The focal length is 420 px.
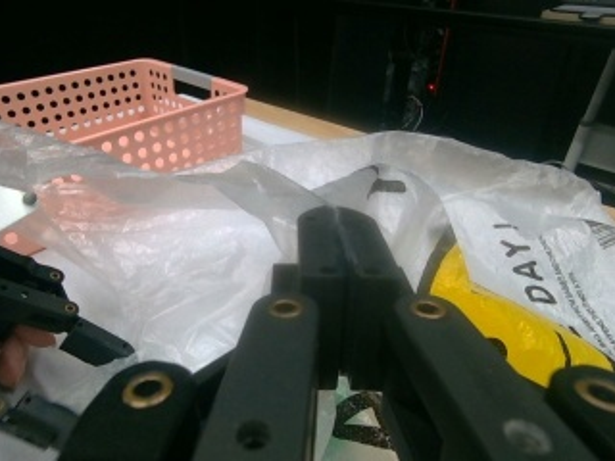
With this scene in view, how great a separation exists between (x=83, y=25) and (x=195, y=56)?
32.8 cm

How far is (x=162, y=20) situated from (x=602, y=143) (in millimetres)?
1416

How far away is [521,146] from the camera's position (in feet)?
5.411

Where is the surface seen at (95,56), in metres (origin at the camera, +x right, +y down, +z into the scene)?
(-0.485, -0.398, 0.939)

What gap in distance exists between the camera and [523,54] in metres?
1.541

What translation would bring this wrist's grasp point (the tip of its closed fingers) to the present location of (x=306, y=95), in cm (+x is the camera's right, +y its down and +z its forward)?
(-1.1, -53.5, 151.5)

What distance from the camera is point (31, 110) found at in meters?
0.462

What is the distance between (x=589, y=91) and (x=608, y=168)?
0.879 feet

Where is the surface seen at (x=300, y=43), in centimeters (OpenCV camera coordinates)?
(-2.5, -67.1, 149.2)

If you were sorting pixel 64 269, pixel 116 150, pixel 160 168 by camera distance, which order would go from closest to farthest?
pixel 64 269, pixel 116 150, pixel 160 168

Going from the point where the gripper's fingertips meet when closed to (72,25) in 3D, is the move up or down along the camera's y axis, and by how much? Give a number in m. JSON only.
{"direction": "up", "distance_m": 0.444}

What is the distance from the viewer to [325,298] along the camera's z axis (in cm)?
8.0

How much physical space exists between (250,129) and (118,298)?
1.095 feet

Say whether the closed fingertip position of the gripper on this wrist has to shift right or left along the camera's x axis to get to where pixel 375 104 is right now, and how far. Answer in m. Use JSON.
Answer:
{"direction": "right", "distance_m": 0.274}

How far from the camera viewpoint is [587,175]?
148.5cm

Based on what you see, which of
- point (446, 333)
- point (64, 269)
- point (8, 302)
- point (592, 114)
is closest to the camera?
point (446, 333)

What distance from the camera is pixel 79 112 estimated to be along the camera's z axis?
51.1 centimetres

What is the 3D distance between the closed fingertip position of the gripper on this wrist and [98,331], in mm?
172

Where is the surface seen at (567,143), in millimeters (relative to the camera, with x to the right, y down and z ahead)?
(915, -308, 1478)

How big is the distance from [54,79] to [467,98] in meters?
1.722

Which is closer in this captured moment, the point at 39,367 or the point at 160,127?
the point at 39,367

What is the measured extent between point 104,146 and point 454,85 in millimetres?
1829

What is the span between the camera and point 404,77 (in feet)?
6.058

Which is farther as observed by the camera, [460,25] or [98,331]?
[460,25]

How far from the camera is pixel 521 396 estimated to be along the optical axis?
5.2 cm

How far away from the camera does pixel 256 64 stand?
137.6cm
